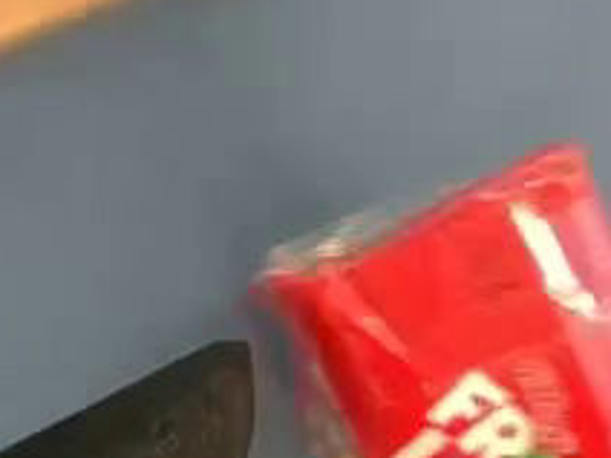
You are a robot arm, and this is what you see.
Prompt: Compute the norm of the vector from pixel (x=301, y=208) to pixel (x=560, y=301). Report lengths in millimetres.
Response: 126 mm.

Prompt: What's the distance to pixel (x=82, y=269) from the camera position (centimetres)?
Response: 24 cm.

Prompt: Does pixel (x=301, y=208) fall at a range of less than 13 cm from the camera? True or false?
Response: False.

